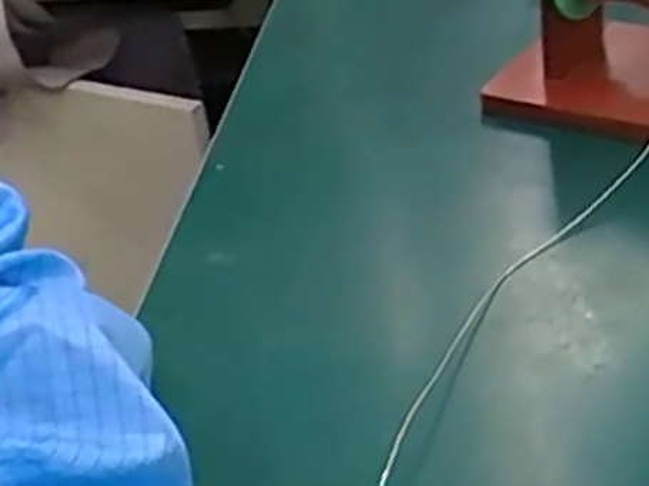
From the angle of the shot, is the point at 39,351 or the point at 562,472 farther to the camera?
the point at 562,472

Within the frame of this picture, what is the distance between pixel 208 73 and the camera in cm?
112.9

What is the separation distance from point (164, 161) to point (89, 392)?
72.1 centimetres

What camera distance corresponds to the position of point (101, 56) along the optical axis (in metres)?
1.087

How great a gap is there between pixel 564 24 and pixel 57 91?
618mm

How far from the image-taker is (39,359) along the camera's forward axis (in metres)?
0.263

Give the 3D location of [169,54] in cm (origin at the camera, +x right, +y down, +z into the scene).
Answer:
(-16.1, -19.6, 108.8)

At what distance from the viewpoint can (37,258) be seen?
0.326 metres

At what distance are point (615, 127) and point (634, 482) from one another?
0.186m

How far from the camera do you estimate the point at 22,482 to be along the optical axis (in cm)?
23.7

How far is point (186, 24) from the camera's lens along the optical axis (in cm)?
108.8

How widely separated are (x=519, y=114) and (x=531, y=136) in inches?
1.10

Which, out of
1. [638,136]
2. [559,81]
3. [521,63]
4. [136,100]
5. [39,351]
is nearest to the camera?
[39,351]

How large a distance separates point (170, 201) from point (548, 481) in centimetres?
53.3

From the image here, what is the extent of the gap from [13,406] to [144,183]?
2.438ft

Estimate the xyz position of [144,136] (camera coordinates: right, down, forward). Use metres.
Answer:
(-0.165, -0.099, 0.969)

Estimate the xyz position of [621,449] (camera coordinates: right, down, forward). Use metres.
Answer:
(0.148, 0.103, 0.524)

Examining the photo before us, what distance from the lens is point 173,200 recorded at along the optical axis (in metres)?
0.986

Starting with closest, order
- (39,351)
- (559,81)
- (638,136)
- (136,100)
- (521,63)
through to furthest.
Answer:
(39,351) < (638,136) < (559,81) < (521,63) < (136,100)

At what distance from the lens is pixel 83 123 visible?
99.3cm

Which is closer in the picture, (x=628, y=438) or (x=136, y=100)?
(x=628, y=438)

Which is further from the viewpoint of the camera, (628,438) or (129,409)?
(628,438)

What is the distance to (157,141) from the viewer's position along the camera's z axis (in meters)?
0.960
